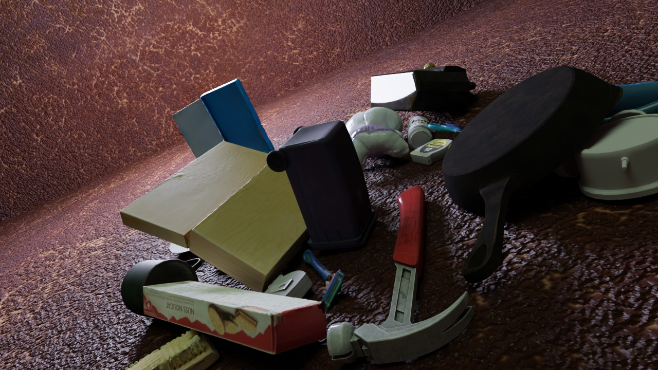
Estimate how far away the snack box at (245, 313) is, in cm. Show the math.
Edge pixels: (143, 302), (326, 332)
True size: about 21.5 cm
Apparent size = sqrt((326 - 143)^2 + (332 - 302)^2) = 185 px
Focal length: about 470 px
Distance from the camera = focal length * true size / apparent size = 470 * 21.5 / 185 = 54.6 cm
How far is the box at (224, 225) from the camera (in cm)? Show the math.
Edge pixels: (164, 180), (300, 248)
True size: about 23.7 cm
Apparent size = sqrt((300 - 164)^2 + (248 - 180)^2) = 152 px
Distance from the camera = focal length * true size / apparent size = 470 * 23.7 / 152 = 73.3 cm
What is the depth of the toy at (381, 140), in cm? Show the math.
Edge pixels: (378, 106), (392, 156)
True size: about 10.2 cm
Apparent size = sqrt((392 - 378)^2 + (156 - 106)^2) = 52 px
Distance from the camera = focal length * true size / apparent size = 470 * 10.2 / 52 = 92.2 cm
